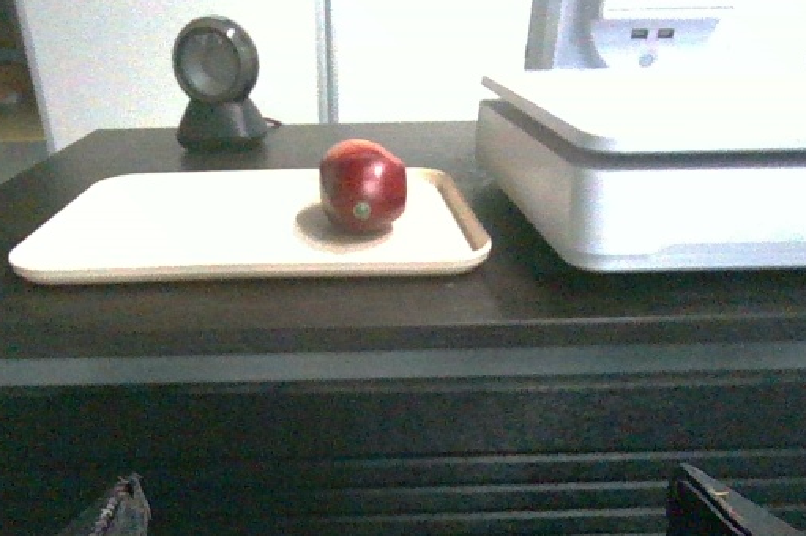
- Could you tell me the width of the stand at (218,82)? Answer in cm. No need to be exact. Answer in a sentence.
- Side to side, the width of the stand at (218,82) is about 8 cm.
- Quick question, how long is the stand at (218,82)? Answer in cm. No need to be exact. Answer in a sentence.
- At full length, the stand at (218,82) measures close to 13 cm.
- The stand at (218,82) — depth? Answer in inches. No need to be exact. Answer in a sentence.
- The depth of the stand at (218,82) is 27 in.
